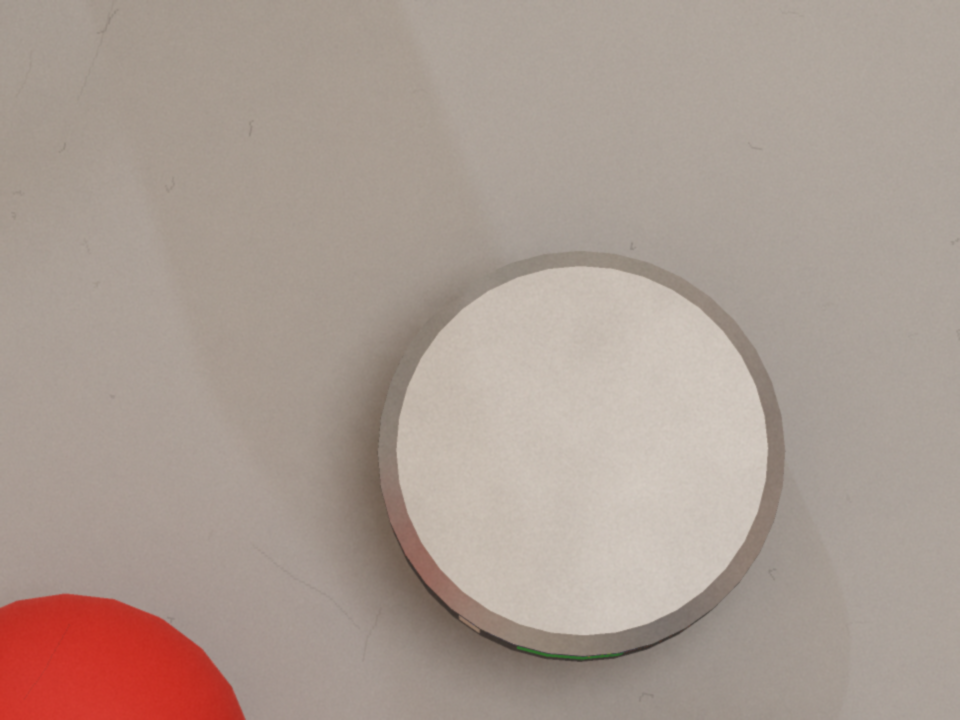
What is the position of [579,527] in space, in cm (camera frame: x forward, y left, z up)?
(62.7, -2.1, -3.5)

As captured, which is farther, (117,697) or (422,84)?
(422,84)

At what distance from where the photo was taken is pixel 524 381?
0.632 meters

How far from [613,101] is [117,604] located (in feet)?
0.526

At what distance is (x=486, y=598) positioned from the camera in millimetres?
625

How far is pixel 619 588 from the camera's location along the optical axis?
62.5cm

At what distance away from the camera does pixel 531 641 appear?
626 millimetres

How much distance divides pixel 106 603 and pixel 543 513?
0.091 metres

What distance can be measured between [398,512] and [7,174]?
0.402 feet

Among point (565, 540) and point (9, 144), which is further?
point (9, 144)

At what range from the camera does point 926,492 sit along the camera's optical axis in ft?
2.176

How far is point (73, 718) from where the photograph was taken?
588 millimetres

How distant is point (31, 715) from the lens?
588 millimetres

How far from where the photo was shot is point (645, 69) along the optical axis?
26.65 inches

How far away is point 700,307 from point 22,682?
0.160 meters

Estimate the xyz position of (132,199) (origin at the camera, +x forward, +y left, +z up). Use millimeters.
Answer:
(673, 77, 36)

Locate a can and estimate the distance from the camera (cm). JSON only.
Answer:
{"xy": [580, 455], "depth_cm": 62.9}

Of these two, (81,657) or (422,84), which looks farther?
(422,84)
